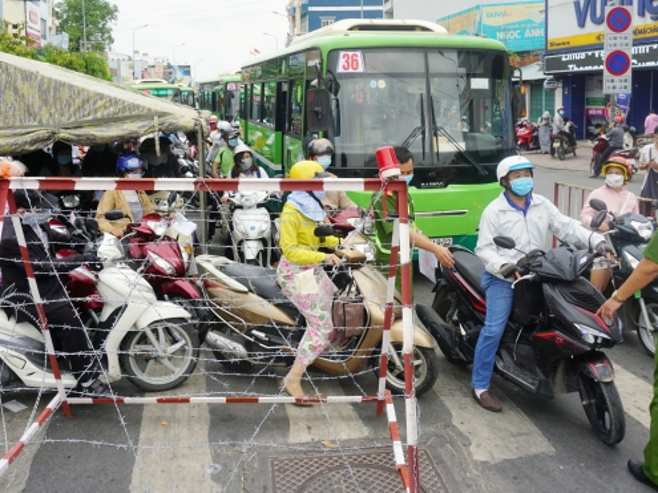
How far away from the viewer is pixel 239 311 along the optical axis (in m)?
5.68

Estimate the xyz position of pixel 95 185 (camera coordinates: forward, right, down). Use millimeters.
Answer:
(3912, -1151, -301)

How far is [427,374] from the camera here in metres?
5.33

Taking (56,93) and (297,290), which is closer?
(297,290)

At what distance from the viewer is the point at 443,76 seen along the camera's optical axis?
30.5 feet

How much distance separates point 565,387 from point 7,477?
11.0 feet

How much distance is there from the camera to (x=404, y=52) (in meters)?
9.29

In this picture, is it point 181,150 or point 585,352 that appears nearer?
point 585,352

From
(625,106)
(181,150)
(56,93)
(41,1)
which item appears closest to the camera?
(56,93)

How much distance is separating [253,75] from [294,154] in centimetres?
609

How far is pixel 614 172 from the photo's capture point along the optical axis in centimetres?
707

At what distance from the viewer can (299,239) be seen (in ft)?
16.8

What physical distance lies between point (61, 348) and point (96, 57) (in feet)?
106

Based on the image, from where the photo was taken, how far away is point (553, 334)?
15.6 ft

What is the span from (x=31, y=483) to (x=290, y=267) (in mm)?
1977

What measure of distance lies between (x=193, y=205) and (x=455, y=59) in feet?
14.2

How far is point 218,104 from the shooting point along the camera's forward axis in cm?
3013

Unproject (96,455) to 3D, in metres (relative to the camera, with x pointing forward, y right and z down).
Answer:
(4.74, -1.39, 1.25)

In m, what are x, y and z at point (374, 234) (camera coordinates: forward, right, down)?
(6.99, 0.40, -0.11)

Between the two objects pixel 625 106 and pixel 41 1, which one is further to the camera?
pixel 41 1

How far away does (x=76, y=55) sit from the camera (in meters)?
28.7

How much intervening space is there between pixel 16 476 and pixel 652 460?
3.49 meters

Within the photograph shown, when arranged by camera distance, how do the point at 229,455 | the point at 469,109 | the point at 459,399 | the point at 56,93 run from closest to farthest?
the point at 229,455
the point at 459,399
the point at 56,93
the point at 469,109
